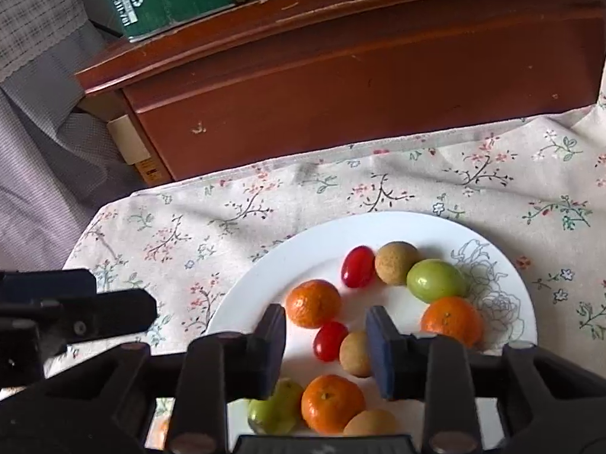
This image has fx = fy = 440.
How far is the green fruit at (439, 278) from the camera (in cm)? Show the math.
Actual size ≈ 3.4 cm
Endpoints: (407, 285), (463, 274)
Size in the image = √((463 − 407)² + (285 − 274)²) = 57 px
Distance = focal length × actual size ÷ size in the image = 440 × 3.4 ÷ 57 = 26.2 cm
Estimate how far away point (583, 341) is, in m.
0.208
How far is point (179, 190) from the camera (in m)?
0.444
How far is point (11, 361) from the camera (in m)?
0.100
